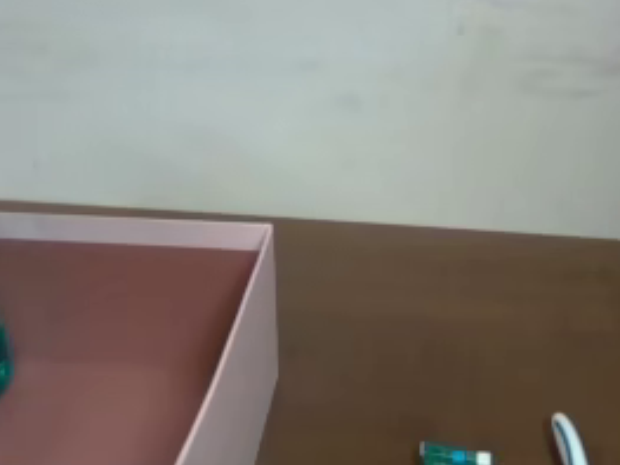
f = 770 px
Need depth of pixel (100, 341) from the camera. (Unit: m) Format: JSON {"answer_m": 0.438}
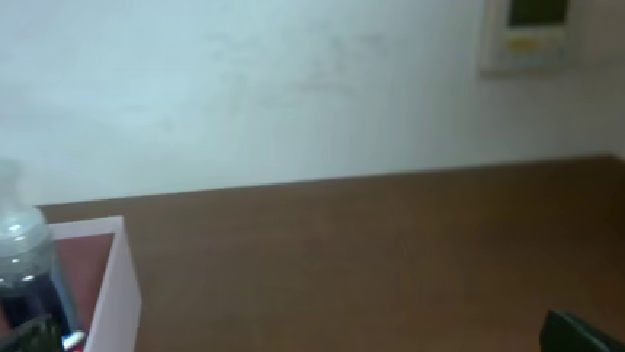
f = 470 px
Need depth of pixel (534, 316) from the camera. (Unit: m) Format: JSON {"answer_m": 0.414}
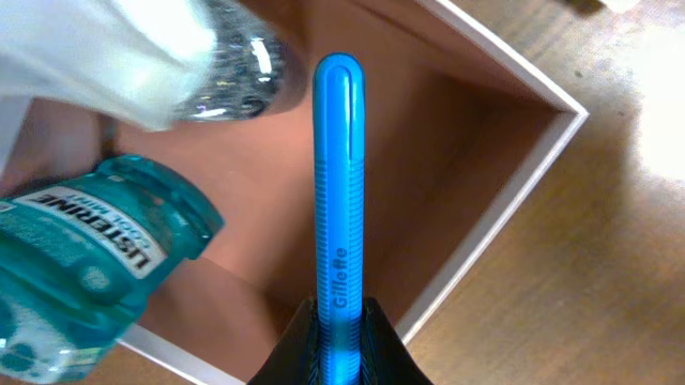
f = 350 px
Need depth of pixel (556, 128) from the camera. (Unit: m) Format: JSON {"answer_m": 0.134}
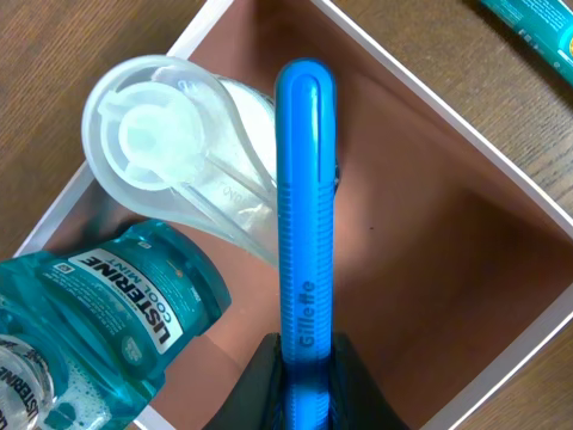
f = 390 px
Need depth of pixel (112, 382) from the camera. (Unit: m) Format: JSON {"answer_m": 0.139}
